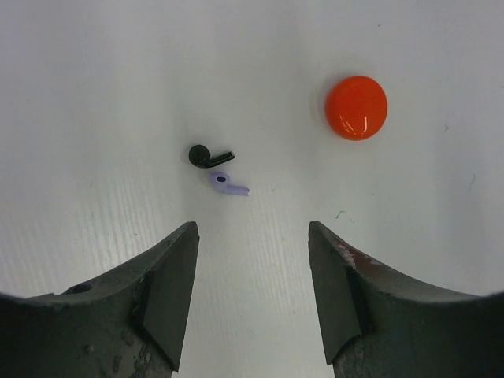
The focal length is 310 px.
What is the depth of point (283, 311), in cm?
25.3
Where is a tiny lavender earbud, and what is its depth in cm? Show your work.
Position in the image: (219, 179)
Opposite edges: (210, 175), (240, 195)
Size in the image = sqrt((240 - 210)**2 + (195 - 175)**2) = 36 px
Real size ~ 2.7 cm
Depth = focal length * real size / size in the image = 310 * 2.7 / 36 = 23.2 cm
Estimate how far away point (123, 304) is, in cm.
6.5
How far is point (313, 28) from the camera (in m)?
0.234
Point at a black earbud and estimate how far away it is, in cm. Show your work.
Position in the image: (200, 157)
Opposite edges: (189, 153), (226, 162)
Size in the image = sqrt((226 - 189)**2 + (162 - 153)**2) = 38 px
Real size ~ 2.7 cm
Depth = focal length * real size / size in the image = 310 * 2.7 / 38 = 22.0 cm
